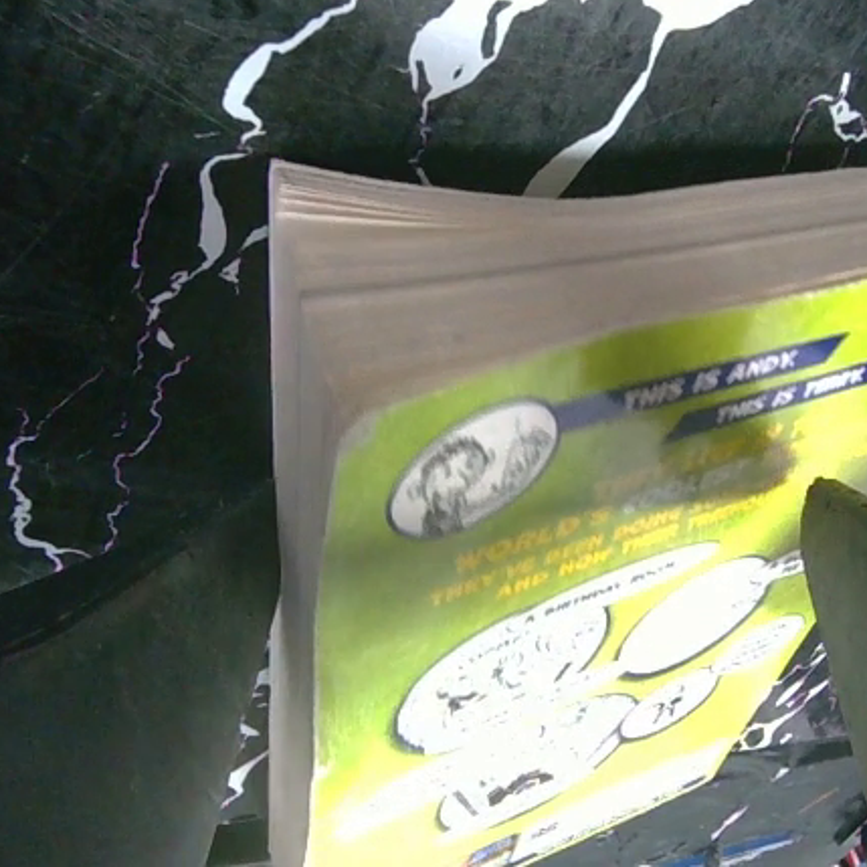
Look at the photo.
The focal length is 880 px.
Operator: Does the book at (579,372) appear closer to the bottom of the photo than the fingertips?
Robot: No.
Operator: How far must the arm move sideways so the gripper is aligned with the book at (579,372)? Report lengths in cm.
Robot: Right: 0.5 centimeters.
